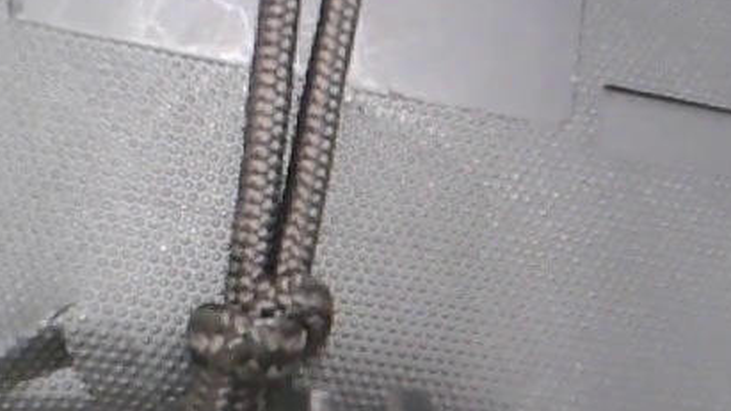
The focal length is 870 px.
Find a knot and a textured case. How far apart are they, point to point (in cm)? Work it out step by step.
Knot: pixel (260, 346), depth ≈ 12.5 cm
Textured case: pixel (632, 217), depth ≈ 14.7 cm
Difference across the image ≈ 6.3 cm
Depth difference = 14.7 − 12.5 = 2.2 cm
Straight-line distance = √(difference across the image² + depth difference²) = √(6.3² + 2.2²) = 6.7 cm
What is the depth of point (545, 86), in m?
0.149
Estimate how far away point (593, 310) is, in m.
0.143
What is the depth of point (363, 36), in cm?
14.5
